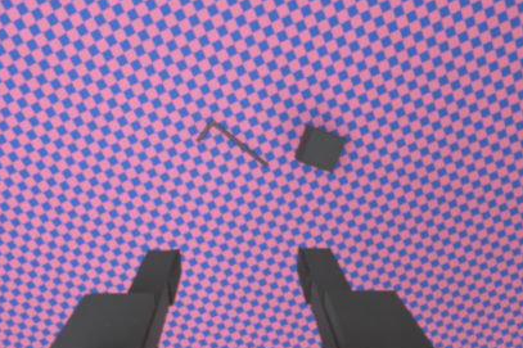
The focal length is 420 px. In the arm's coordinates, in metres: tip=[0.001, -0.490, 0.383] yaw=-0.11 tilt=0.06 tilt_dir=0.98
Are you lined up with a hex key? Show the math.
Hex key: at (231, 138)
Going straight down, the gripper lands at: (230, 158)
Gap right in the picture ≈ 0.002 m
Gap up in the picture ≈ 0.023 m
Picture right, in the arm's axes = (cos(yaw), sin(yaw)) = (cos(-0.11), sin(-0.11)) = (0.994, -0.110)
Picture up, in the arm's axes = (-sin(yaw), cos(yaw)) = (0.110, 0.994)
Move = gap right · picture right + gap up · picture up = 0.002 · (0.994, -0.110) + 0.023 · (0.110, 0.994) = (0.005, 0.023) m
Target = tip + move = (0.001, -0.490) + (0.005, 0.023) = (0.006, -0.467) m
Length of the move = √(0.005² + 0.023²) = 0.024 m
Lined up (within 0.02 m)? 0.024 ≥ 0.02, so no
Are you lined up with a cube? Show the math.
Cube: at (319, 148)
Going straight down, the gripper lands at: (230, 158)
Gap right in the picture ≈ 0.091 m
Gap up in the picture ≈ 0.016 m
Picture right, in the arm's axes = (cos(yaw), sin(yaw)) = (cos(-0.11), sin(-0.11)) = (0.994, -0.110)
Picture up, in the arm's axes = (-sin(yaw), cos(yaw)) = (0.110, 0.994)
Move = gap right · picture right + gap up · picture up = 0.091 · (0.994, -0.110) + 0.016 · (0.110, 0.994) = (0.092, 0.006) m
Target = tip + move = (0.001, -0.490) + (0.092, 0.006) = (0.093, -0.484) m
Length of the move = √(0.092² + 0.006²) = 0.092 m
Lined up (within 0.02 m)? 0.092 ≥ 0.02, so no
